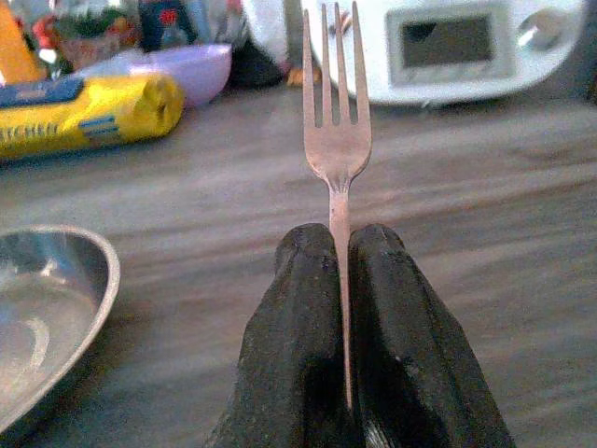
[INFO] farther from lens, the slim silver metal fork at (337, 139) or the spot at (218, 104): the spot at (218, 104)
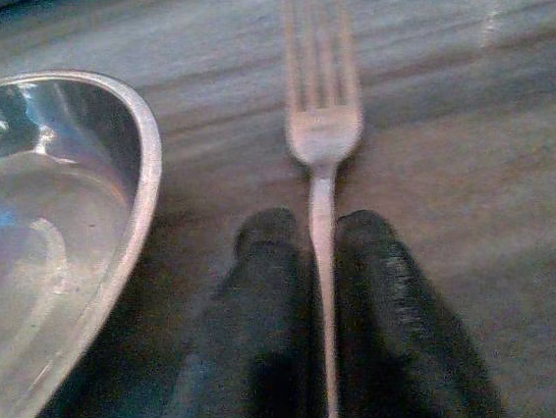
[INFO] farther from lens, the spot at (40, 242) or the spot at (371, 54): the spot at (371, 54)
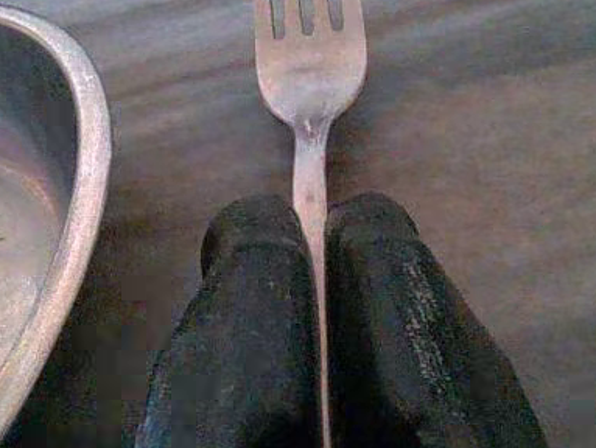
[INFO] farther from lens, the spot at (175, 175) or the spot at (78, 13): the spot at (78, 13)
